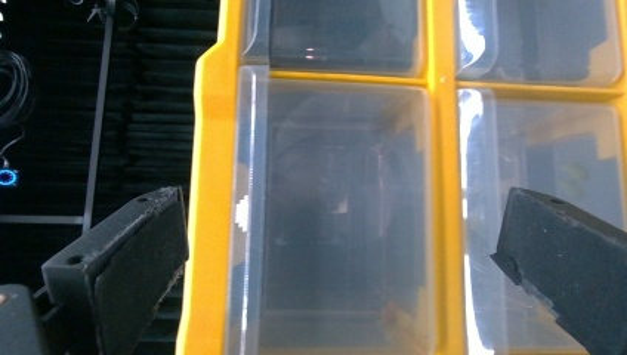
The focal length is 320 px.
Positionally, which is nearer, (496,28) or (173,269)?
(173,269)

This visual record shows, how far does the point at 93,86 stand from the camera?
74.93 inches

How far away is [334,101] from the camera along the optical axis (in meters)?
0.14

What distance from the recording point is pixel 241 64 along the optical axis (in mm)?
132

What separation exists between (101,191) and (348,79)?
7.046ft

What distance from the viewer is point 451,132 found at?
0.14 meters

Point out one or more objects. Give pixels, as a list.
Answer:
- clear drawer [340,207]

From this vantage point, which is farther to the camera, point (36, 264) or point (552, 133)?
point (36, 264)

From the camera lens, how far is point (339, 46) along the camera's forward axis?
0.475ft

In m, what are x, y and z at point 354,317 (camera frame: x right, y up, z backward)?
(0.017, -0.059, -0.135)

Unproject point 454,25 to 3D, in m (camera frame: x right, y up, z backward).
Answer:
(0.065, 0.070, -0.146)

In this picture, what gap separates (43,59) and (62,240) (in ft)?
3.52

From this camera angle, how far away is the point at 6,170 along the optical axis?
1.23m

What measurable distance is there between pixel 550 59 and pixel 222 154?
15.8 centimetres

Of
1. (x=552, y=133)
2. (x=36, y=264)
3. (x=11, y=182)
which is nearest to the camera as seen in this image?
(x=552, y=133)

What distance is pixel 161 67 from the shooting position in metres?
1.96

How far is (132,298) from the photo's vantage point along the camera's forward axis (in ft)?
0.22

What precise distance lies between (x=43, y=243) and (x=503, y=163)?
235.3 cm
